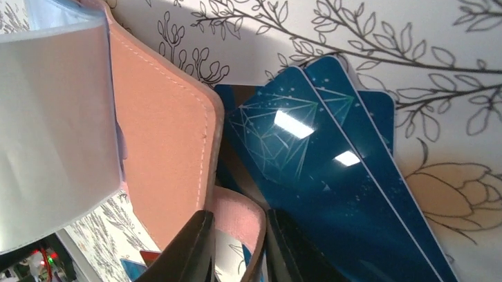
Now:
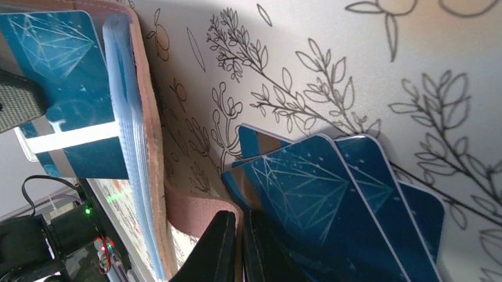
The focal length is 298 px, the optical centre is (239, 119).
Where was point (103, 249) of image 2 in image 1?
[42, 263]
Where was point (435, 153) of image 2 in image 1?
[324, 15]
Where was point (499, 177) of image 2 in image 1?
[361, 18]
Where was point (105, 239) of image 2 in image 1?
[46, 252]
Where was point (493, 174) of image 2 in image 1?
[358, 17]
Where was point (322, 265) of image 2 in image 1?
moved
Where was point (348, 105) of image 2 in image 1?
out of view
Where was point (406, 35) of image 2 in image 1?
out of view
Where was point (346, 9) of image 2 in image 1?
out of view
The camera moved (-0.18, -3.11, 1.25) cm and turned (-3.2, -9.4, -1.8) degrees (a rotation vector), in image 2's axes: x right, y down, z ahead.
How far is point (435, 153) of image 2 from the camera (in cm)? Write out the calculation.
Same point in image 1: (324, 15)
Lens distortion: small
Without the rotation = (324, 15) rotated by (3.2, 9.4, 1.8) degrees = (387, -8)
Parallax in y = -8 - 153 = -161 px
Pixels from centre = -8 - 119 = -127 px
Depth = (focal length × move down - pixels from centre × move ahead) / parallax = (298 × (-3.11) - (-127) × 1.25) / (-161) = (-926.78 - (-158.75)) / (-161) = -768.03 / (-161) = 4.8 cm
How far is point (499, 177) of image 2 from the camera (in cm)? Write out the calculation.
Same point in image 1: (361, 18)
Lens distortion: small
Without the rotation = (361, 18) rotated by (3.2, 9.4, 1.8) degrees = (430, -6)
Parallax in y = -6 - 177 = -183 px
Pixels from centre = -6 - 119 = -125 px
Depth = (focal length × move down - pixels from centre × move ahead) / parallax = (298 × (-3.11) - (-125) × 1.25) / (-183) = (-926.78 - (-156.25)) / (-183) = -770.53 / (-183) = 4.2 cm
